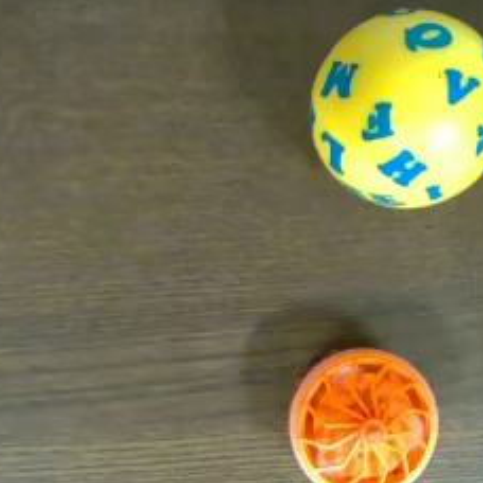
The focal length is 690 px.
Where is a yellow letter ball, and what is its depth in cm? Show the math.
Position in the image: (414, 77)
Opposite edges: (410, 11), (410, 206)
Span in pixels = 206 - 11 = 195 px
True span: about 6.1 cm
Distance = focal length * true span / span in pixels = 690 * 6.1 / 195 = 21.6 cm
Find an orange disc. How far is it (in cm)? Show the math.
Position in the image: (365, 412)
Opposite edges: (289, 424), (437, 424)
Span in pixels = 437 - 289 = 148 px
True span: about 5.1 cm
Distance = focal length * true span / span in pixels = 690 * 5.1 / 148 = 23.8 cm
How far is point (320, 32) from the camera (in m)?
0.269
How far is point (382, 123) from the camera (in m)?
0.207
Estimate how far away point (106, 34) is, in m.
0.259
